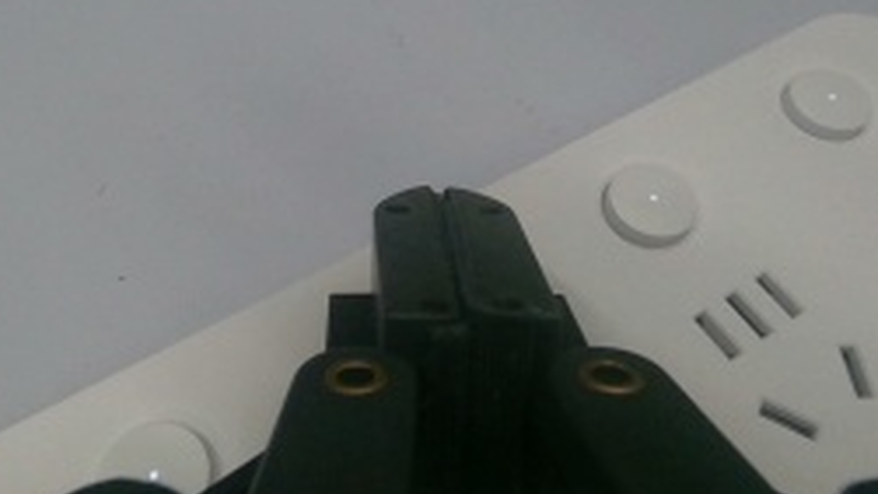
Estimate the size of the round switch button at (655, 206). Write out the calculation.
True size ≈ 1.5 cm
Edge pixels: (603, 206), (697, 206)
Size in pixels = 697 - 603 = 94 px
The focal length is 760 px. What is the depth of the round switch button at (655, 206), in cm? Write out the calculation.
Distance = focal length * true size / size in pixels = 760 * 1.5 / 94 = 12.1 cm
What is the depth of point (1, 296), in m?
0.151
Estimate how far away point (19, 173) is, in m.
0.167
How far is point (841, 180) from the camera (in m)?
0.128
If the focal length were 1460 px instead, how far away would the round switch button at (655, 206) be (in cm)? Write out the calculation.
Distance = focal length * true size / size in pixels = 1460 * 1.5 / 94 = 23.3 cm
